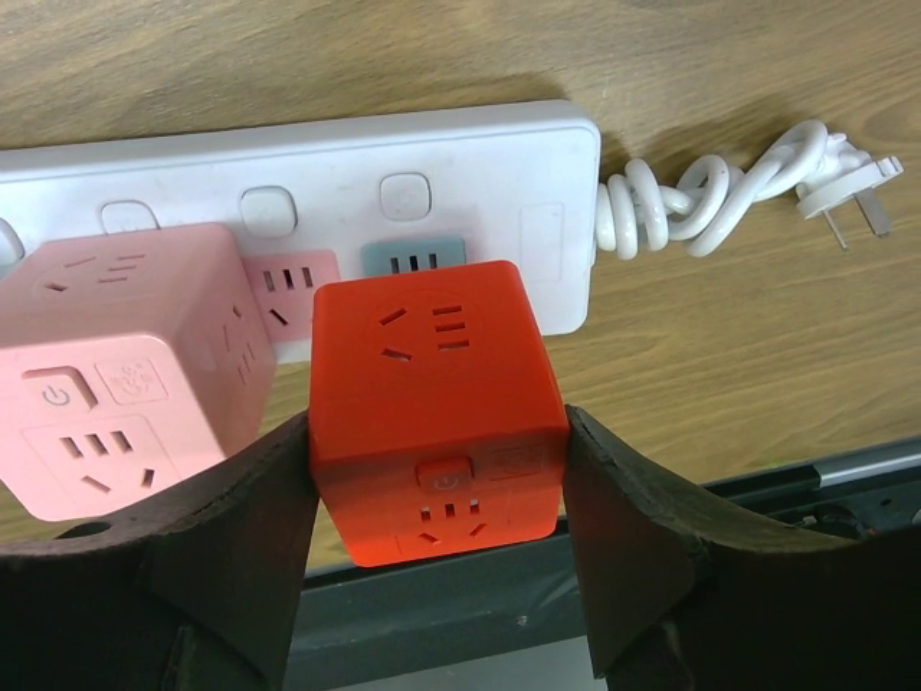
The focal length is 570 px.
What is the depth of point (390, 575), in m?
0.341
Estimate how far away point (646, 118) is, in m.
0.199
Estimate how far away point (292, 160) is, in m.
0.168
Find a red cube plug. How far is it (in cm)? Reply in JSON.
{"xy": [439, 428], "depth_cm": 12.7}
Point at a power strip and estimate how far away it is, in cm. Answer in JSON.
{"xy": [337, 200], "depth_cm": 17.5}
